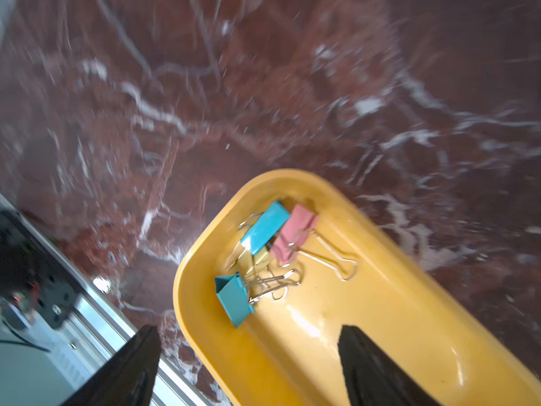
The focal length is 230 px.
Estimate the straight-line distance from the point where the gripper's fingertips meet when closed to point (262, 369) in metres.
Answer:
0.152

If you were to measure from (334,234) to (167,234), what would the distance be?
190 mm

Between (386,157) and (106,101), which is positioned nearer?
(386,157)

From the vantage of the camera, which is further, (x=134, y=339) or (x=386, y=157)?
(x=386, y=157)

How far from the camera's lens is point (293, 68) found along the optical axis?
0.238m

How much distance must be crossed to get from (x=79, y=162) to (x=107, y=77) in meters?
0.116

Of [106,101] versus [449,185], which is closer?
[449,185]

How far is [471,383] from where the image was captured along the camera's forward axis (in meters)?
0.195

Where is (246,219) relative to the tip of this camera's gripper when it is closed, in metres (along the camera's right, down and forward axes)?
(-0.016, -0.036, 0.128)

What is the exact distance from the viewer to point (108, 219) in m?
0.284

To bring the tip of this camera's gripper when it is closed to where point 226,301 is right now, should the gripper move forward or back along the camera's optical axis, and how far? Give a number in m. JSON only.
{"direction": "forward", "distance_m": 0.115}

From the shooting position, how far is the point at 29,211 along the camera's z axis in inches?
12.42

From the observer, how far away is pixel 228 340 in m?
0.210

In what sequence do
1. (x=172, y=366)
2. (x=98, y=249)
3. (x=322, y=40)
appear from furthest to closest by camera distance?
(x=98, y=249), (x=172, y=366), (x=322, y=40)

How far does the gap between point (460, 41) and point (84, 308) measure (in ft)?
1.626

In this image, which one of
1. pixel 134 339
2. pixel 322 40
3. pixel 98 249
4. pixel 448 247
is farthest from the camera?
pixel 98 249

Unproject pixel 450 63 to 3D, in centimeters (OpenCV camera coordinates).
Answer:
(15.2, -11.1, 21.2)

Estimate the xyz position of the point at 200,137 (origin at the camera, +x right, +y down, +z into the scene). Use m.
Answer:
(-0.083, -0.070, 0.258)

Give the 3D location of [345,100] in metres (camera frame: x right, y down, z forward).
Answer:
(0.070, -0.091, 0.228)

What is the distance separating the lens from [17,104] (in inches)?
12.77

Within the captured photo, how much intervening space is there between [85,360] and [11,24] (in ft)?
1.648

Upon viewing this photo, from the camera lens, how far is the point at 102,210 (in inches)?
11.27

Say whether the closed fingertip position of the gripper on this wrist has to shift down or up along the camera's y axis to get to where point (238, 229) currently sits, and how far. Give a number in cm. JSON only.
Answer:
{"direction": "up", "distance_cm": 2.6}

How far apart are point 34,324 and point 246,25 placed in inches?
18.63

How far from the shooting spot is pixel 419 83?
0.709 feet

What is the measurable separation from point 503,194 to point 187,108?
1.009 feet

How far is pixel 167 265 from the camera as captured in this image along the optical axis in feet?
0.866
